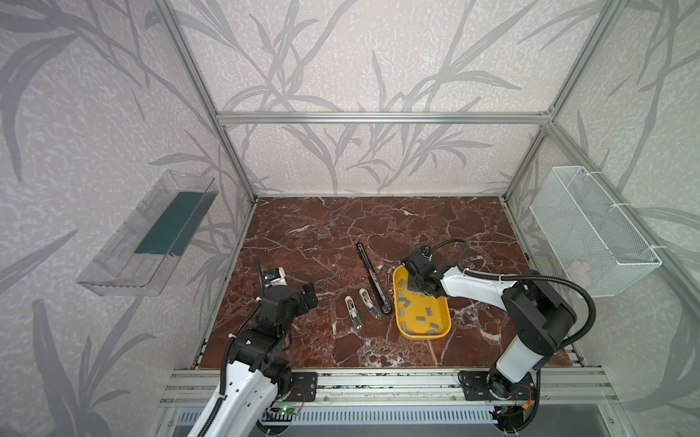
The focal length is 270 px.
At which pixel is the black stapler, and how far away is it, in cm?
(377, 289), 91.7 cm
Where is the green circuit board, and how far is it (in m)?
(286, 409), 0.724 m
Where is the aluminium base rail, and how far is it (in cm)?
(179, 388), 76.7 cm
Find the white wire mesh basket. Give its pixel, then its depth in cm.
(597, 259), 77.4 cm
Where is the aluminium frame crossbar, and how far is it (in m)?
(221, 117), 0.951 m
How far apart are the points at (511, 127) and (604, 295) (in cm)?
63.9
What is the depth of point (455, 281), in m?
0.624
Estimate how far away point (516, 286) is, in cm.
51.5
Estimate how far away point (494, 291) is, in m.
0.528
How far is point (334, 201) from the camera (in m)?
1.225
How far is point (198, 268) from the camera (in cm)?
90.6
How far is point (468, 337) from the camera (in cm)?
85.3
